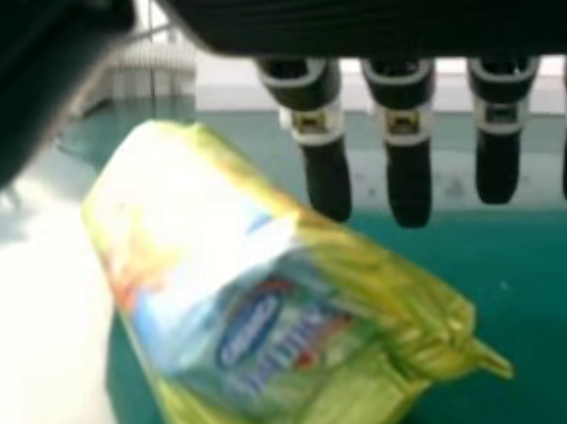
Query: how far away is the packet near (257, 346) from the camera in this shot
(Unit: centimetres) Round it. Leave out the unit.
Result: 12
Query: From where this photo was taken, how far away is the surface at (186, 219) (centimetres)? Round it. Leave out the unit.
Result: 15
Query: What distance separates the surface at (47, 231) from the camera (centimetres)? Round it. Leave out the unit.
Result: 30
